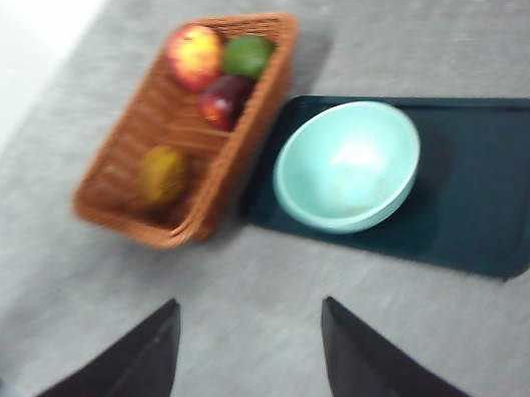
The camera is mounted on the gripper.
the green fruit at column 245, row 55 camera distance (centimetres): 50.0
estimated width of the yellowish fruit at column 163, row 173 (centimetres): 5.2
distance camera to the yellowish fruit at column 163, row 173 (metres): 0.481
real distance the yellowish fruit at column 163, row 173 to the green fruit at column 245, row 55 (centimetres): 15.9
